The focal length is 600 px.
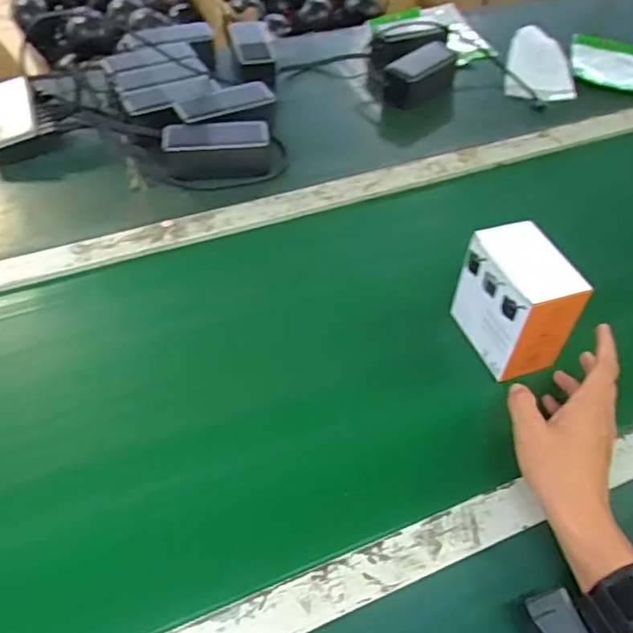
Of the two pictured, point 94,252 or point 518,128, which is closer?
point 94,252

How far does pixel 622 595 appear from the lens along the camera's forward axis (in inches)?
15.66

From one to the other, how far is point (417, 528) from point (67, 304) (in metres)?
0.45

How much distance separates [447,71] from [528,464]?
0.68 meters

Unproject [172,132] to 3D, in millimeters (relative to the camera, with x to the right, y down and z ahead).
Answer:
(-181, -232, 755)

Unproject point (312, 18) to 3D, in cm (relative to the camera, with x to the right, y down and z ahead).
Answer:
(-1.3, -88.5, 177.7)

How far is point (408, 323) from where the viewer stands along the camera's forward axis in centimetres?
65.8

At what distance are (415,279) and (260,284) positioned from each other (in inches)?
6.96

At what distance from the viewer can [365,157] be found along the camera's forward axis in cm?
82.0

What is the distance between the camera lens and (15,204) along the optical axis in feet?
2.41

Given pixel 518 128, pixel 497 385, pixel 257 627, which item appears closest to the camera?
pixel 257 627

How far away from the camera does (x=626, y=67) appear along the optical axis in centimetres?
99.9

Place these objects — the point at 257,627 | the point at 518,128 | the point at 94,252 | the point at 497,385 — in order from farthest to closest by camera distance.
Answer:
the point at 518,128 > the point at 94,252 > the point at 497,385 > the point at 257,627

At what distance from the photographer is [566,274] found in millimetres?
536

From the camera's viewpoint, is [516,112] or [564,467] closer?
[564,467]

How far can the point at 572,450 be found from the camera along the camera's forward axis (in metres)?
0.46

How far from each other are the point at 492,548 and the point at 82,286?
0.50 meters

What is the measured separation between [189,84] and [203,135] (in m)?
0.13

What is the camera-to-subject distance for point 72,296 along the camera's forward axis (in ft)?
2.20

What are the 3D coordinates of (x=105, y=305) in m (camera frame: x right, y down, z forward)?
(-0.236, -0.012, 0.672)

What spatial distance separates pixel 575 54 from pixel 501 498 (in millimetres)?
842

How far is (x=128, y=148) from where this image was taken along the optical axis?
0.81 meters

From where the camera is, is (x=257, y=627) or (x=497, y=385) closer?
(x=257, y=627)
